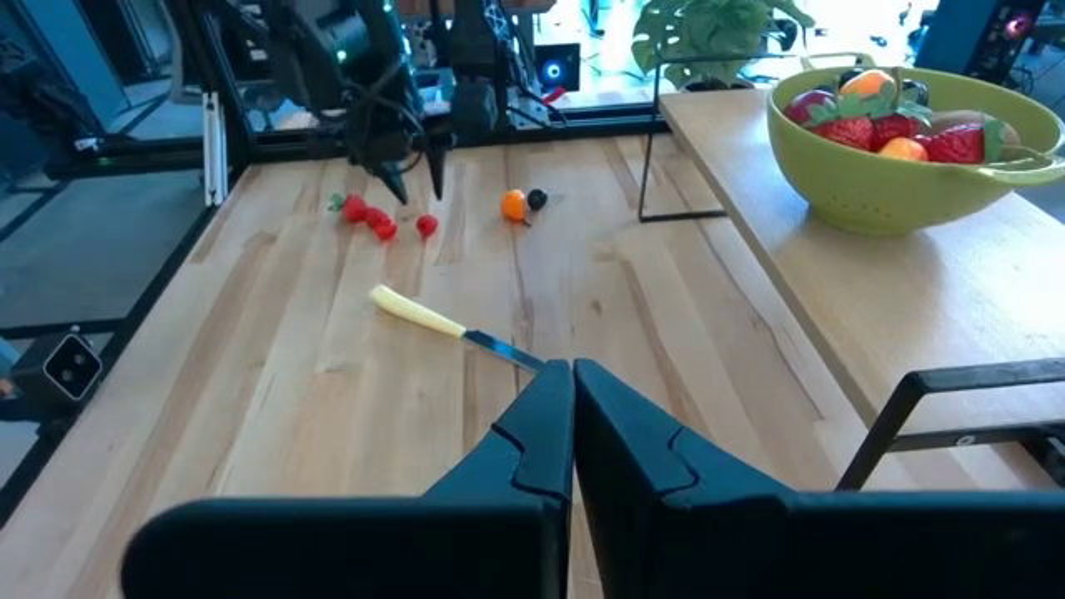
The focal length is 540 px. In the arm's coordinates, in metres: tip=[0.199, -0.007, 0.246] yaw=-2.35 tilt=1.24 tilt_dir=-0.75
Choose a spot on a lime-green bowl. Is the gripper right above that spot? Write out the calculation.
Lime-green bowl: at (874, 193)
Where the gripper would land: below the image
Gap right in the image: about 0.172 m
Gap up in the image: about 0.189 m
Image right, in the arm's axes = (cos(yaw), sin(yaw)) = (cos(-2.35), sin(-2.35)) = (-0.703, -0.711)
Image up, in the arm's axes = (-sin(yaw), cos(yaw)) = (0.711, -0.703)
Move = gap right * image right + gap up * image up = 0.172 * (-0.703, -0.711) + 0.189 * (0.711, -0.703) = (0.013, -0.255) m
Goal = tip + move = (0.199, -0.007) + (0.013, -0.255) = (0.212, -0.262) m
Distance to move = sqrt(0.013^2 + (-0.255)^2) = 0.255 m
Lined up (within 0.02 m)? 0.255 >= 0.02, so no
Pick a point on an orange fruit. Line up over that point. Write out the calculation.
Orange fruit: at (867, 82)
Where the gripper would land: below the image
Gap right in the image: about 0.184 m
Gap up in the image: about 0.248 m
Image right, in the arm's axes = (cos(yaw), sin(yaw)) = (cos(-2.35), sin(-2.35)) = (-0.703, -0.711)
Image up, in the arm's axes = (-sin(yaw), cos(yaw)) = (0.711, -0.703)
Move = gap right * image right + gap up * image up = 0.184 * (-0.703, -0.711) + 0.248 * (0.711, -0.703) = (0.047, -0.305) m
Goal = tip + move = (0.199, -0.007) + (0.047, -0.305) = (0.246, -0.312) m
Distance to move = sqrt(0.047^2 + (-0.305)^2) = 0.309 m
Lined up before the move (within 0.02 m)? 0.309 >= 0.02, so no
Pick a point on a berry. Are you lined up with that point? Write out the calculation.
Berry: at (896, 125)
Where the gripper would land: below the image
Gap right in the image: about 0.187 m
Gap up in the image: about 0.215 m
Image right, in the arm's axes = (cos(yaw), sin(yaw)) = (cos(-2.35), sin(-2.35)) = (-0.703, -0.711)
Image up, in the arm's axes = (-sin(yaw), cos(yaw)) = (0.711, -0.703)
Move = gap right * image right + gap up * image up = 0.187 * (-0.703, -0.711) + 0.215 * (0.711, -0.703) = (0.021, -0.284) m
Goal = tip + move = (0.199, -0.007) + (0.021, -0.284) = (0.220, -0.291) m
Distance to move = sqrt(0.021^2 + (-0.284)^2) = 0.285 m
Lined up (within 0.02 m)? 0.285 >= 0.02, so no
